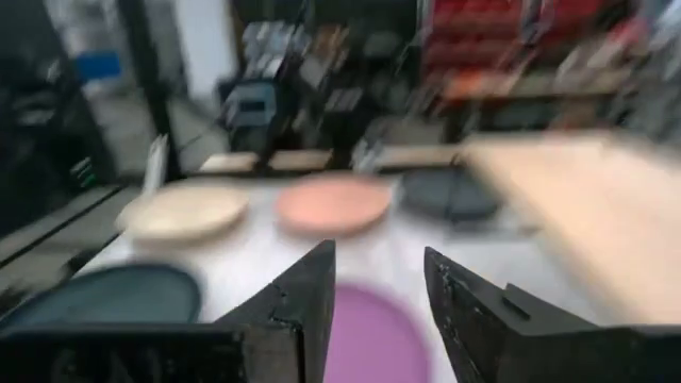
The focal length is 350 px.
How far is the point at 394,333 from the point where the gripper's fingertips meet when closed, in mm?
256

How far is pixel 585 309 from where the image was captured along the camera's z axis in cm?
36.1

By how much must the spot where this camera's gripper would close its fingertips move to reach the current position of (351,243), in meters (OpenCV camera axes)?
(0.004, 0.054, 0.393)

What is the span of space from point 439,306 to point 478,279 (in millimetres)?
18

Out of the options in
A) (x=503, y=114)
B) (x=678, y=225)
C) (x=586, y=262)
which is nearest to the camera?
(x=586, y=262)

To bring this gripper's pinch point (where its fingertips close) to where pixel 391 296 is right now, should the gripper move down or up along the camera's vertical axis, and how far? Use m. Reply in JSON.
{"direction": "down", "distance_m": 0.092}

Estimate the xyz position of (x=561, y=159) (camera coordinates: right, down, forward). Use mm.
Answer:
(242, -38, 375)

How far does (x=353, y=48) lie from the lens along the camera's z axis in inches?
23.06

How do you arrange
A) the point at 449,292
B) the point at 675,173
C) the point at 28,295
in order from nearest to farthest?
the point at 449,292 → the point at 675,173 → the point at 28,295

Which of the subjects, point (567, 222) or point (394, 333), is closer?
point (567, 222)

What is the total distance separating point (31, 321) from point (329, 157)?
1.743 feet

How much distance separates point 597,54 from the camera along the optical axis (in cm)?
299.4

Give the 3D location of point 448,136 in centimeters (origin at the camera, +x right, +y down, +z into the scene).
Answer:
(96.7, -51.1, 310.1)

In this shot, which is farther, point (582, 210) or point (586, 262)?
point (582, 210)

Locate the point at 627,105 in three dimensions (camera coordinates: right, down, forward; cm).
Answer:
(263.1, -80.4, 312.5)

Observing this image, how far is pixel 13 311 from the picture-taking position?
34.3 centimetres

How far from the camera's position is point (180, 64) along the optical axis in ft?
16.158

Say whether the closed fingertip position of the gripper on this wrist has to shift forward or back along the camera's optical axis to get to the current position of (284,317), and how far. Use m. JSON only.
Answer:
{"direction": "back", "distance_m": 0.049}

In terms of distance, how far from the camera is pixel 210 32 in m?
4.765

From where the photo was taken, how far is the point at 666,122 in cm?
284.4

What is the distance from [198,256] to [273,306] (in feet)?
1.517

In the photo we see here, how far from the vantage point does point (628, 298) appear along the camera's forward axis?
0.169 meters

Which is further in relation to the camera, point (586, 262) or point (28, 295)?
point (28, 295)

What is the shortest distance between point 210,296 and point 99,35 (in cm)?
462.4

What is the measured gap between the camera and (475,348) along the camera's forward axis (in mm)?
71

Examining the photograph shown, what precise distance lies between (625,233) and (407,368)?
194 millimetres

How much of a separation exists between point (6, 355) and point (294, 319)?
0.119 ft
